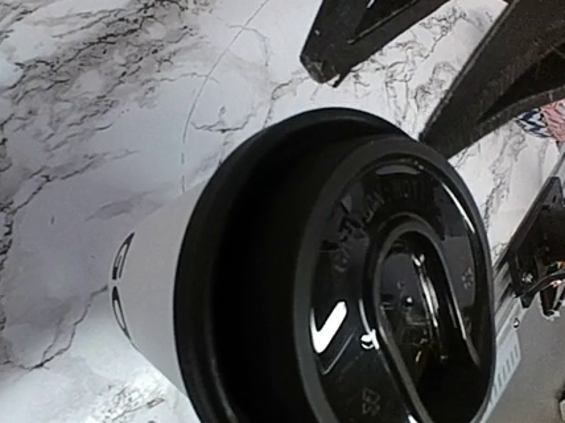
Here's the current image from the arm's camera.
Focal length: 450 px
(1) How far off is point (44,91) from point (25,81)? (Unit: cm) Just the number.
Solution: 0.9
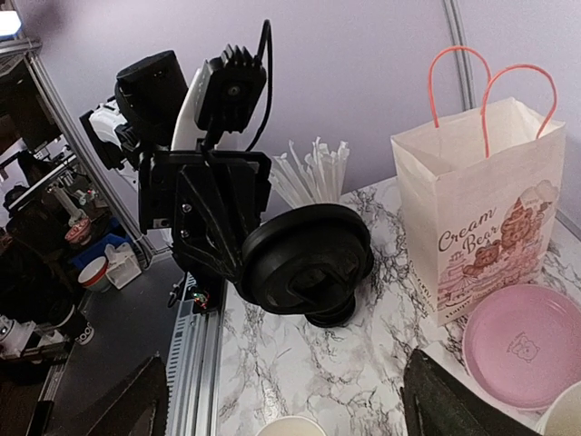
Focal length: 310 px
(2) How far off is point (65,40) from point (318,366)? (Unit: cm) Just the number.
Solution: 90.4
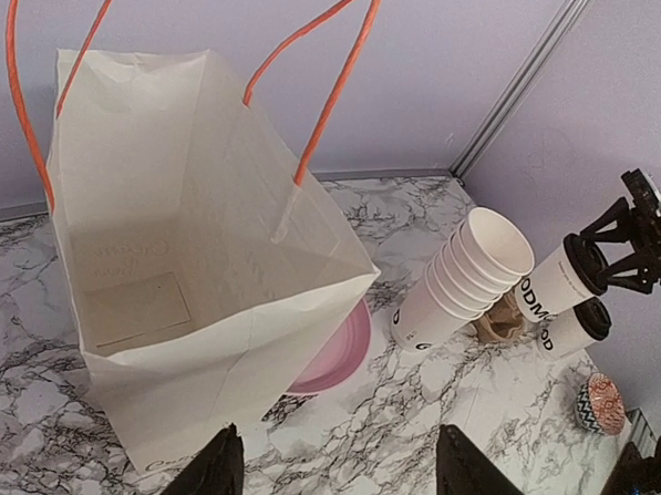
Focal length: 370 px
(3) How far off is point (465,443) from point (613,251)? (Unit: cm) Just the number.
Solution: 75.1
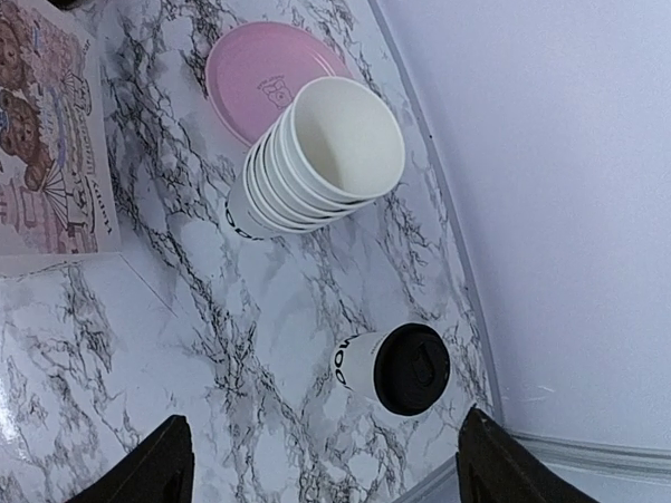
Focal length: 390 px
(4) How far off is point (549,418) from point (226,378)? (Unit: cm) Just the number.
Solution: 50.1
